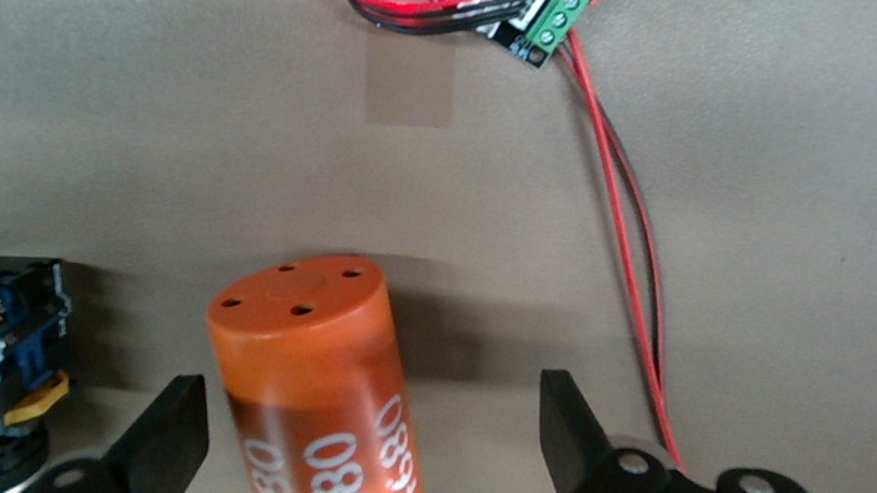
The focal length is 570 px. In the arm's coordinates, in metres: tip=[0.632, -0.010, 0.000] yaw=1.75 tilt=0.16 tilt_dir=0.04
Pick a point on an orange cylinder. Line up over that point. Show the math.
Orange cylinder: pixel (305, 344)
Spot straight below the gripper: (376, 385)
Error right in the image: about -0.013 m
Error up in the image: about 0.032 m
Image right, in the arm's axes = (cos(yaw), sin(yaw)) = (cos(1.75), sin(1.75)) = (-0.178, 0.984)
Image up, in the arm's axes = (-sin(yaw), cos(yaw)) = (-0.984, -0.178)
Move = error right * image right + error up * image up = -0.013 * (-0.178, 0.984) + 0.032 * (-0.984, -0.178) = (-0.029, -0.018) m
Target = tip + move = (0.632, -0.010) + (-0.029, -0.018) = (0.603, -0.028) m
Length of the move = sqrt((-0.029)^2 + (-0.018)^2) = 0.034 m
Lined up to begin with (within 0.02 m)? 0.034 >= 0.02, so no
